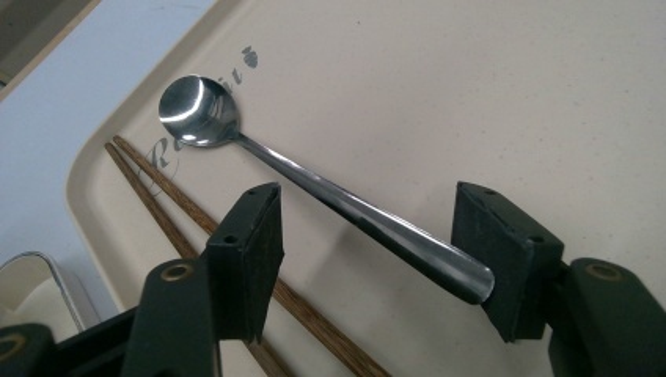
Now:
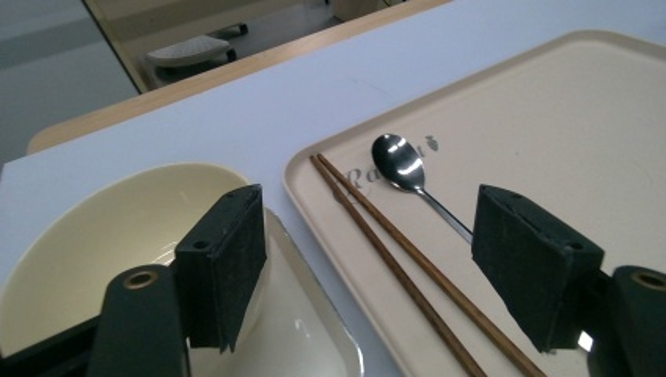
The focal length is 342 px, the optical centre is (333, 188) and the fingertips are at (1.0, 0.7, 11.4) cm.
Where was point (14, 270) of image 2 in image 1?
out of view
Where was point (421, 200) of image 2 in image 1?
[239, 150]
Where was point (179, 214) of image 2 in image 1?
out of view
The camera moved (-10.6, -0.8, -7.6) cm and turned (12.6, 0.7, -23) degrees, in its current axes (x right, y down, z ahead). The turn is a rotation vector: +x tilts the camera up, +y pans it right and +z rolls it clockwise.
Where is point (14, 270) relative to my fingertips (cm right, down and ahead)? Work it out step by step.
Match in image 1: out of view, so can't triangulate
Estimated depth ≈ 15.5 cm
Right of the camera ≈ -14.6 cm
Down from the camera ≈ 3.8 cm
From the fingertips = (right, down, depth) - fingertips = (-14.6, 3.8, 15.5) - (1.0, 0.7, 11.4) = (-15.6, 3.1, 4.1) cm
Is that point where the fingertips would close? no
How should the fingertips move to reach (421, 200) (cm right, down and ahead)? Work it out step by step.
Match in image 1: (239, 150)
Lens distortion: small
With the camera's turn undone = (239, 150) rotated by (-12.6, -0.7, 23) degrees = (243, 189)
Parallax in x = 243 - 421 = -178 px
Pixels from centre = 243 - 333 = -90 px
Depth = (focal length × move right - pixels from centre × move ahead) / parallax = (342 × (-10.6) - (-90) × (-7.6)) / (-178) = (-3625.2 - 684) / (-178) = -4309.2 / (-178) = 24.2 cm
Right of the camera = (x - centre x) × depth / focal length = (421 - 333) × 24.2 / 342 = 6.2 cm
Down from the camera = (y - centre y) × depth / focal length = (200 - 188) × 24.2 / 342 = 0.8 cm
From the fingertips = (right, down, depth) - fingertips = (6.2, 0.8, 24.2) - (1.0, 0.7, 11.4) = (5.2, 0.1, 12.8) cm
Is that point where the fingertips would close? no
